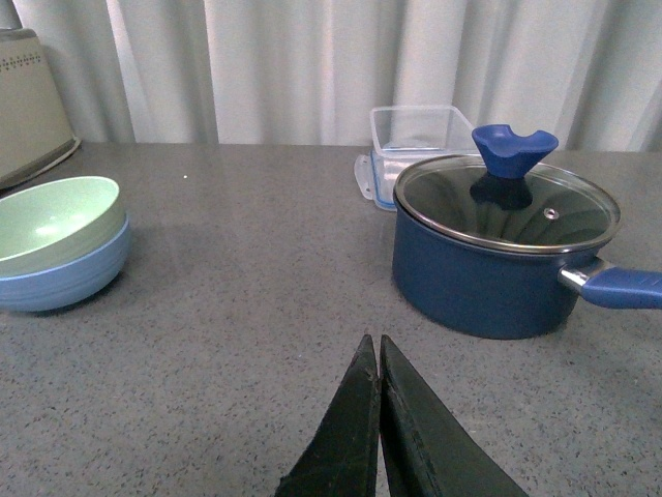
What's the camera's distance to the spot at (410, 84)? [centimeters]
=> Close to 65.1 centimeters.
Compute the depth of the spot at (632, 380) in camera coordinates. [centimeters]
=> I'd estimate 29.0 centimeters.
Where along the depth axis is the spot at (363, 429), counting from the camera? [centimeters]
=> Close to 6.9 centimeters.
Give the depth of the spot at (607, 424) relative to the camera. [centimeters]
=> Looks like 26.0 centimeters.
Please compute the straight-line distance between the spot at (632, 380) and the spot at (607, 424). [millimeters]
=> It's about 51 millimeters.
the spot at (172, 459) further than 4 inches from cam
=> Yes.
